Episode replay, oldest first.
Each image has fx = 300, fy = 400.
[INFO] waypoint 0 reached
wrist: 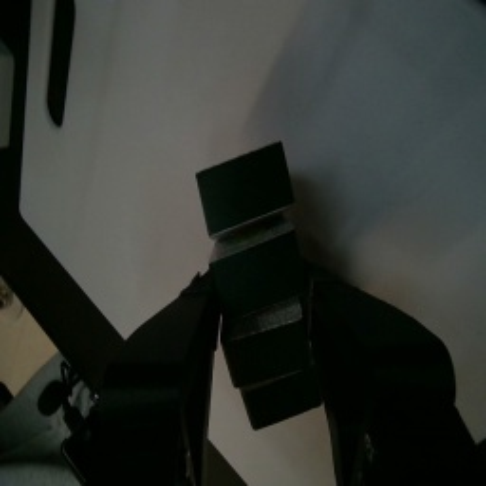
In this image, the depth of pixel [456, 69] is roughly 4.8 in.
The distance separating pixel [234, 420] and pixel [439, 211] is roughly 6.4 in.
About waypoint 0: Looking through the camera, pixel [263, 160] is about 4.6 in away.
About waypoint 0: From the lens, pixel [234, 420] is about 8.4 in away.
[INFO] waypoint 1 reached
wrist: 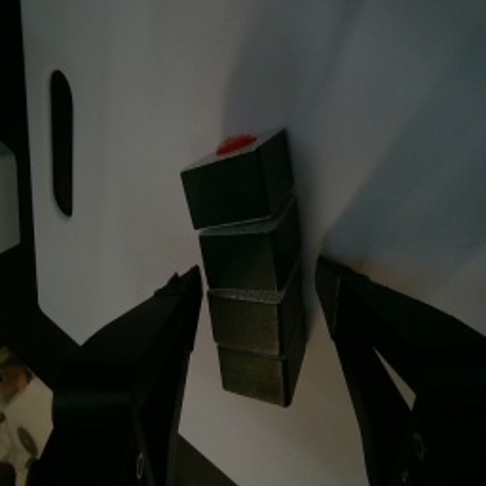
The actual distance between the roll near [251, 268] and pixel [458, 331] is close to 2.7 in.
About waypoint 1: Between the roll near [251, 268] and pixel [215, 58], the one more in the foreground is the roll near [251, 268].
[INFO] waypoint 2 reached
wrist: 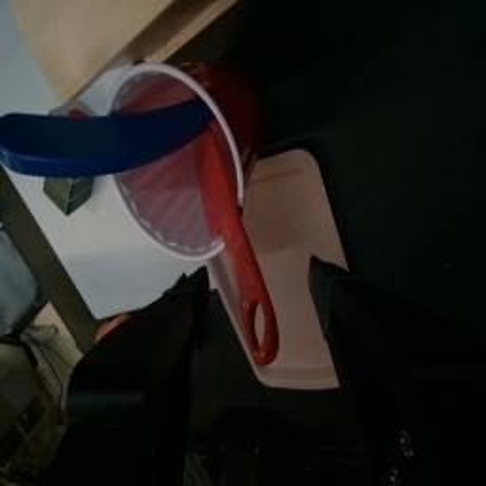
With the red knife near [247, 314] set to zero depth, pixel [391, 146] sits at 3.5 in.
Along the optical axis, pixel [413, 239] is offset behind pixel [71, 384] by 7.5 in.
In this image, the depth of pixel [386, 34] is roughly 8.3 in.
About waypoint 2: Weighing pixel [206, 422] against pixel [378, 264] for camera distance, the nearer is pixel [378, 264].
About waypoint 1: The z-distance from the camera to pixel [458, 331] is 3.1 in.
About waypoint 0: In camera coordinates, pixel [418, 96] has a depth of 5.0 in.
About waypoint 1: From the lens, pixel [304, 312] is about 6.0 in away.
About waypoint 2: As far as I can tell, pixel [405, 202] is 9.9 in from the camera.
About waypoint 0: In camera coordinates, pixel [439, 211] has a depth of 5.3 in.
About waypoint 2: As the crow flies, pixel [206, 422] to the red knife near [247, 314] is 15.7 in.
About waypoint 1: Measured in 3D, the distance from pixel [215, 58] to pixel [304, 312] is 4.1 in.
